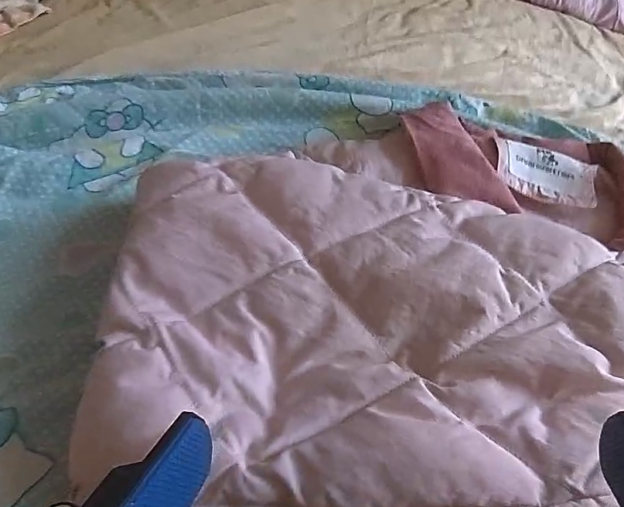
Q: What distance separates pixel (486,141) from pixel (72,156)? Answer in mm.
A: 317 millimetres
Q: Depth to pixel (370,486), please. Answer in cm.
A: 13.5 centimetres
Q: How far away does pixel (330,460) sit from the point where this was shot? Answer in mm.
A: 143 millimetres
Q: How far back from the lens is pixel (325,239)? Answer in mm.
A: 211 millimetres
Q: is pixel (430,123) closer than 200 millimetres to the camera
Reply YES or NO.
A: NO
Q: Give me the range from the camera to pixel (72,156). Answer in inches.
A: 12.8 inches
